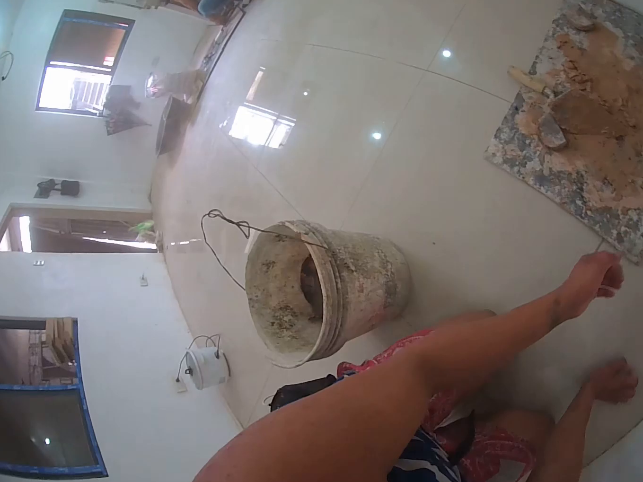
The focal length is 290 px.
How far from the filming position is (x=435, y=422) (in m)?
0.414

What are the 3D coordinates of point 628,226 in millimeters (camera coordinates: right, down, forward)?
(577, -27, 320)

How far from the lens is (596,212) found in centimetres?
37.7

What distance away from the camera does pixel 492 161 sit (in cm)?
54.9

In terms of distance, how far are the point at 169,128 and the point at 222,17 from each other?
3.606ft

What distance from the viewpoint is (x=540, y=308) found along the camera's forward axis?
30.1 centimetres

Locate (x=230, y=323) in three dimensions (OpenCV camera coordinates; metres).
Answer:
(-0.527, 0.465, 1.566)

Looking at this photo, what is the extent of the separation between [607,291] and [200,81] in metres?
2.773

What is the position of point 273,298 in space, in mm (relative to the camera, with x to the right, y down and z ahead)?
(-123, 146, 728)

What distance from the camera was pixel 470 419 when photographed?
0.446 m

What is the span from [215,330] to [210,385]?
1.138 ft

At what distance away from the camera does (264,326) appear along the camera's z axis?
2.190 feet

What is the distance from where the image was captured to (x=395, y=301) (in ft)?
2.177

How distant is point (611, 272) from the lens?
279 millimetres

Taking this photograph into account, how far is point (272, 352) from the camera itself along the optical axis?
600mm
